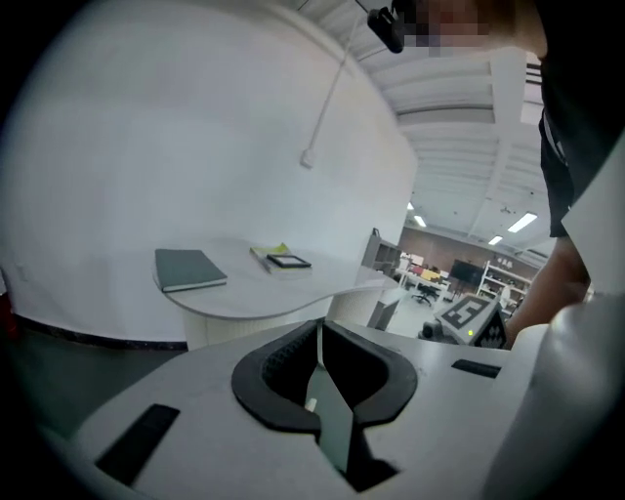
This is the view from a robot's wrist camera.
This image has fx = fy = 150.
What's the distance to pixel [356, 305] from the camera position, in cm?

Relative to the camera, pixel [356, 305] sits at a depth of 84.7 cm.

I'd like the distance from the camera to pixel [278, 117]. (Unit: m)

From the viewpoint of this photo, pixel [278, 117] is 0.679 m away.

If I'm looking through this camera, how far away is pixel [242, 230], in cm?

Measured from the camera, pixel [242, 230] is 77.1 cm away.

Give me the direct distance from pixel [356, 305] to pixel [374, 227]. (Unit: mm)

The distance of pixel [356, 305] from pixel [374, 227] is about 1054 mm.

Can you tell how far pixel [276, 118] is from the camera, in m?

The camera sees pixel [276, 118] at a depth of 0.675 m.

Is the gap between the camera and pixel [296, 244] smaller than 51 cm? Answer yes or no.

No.

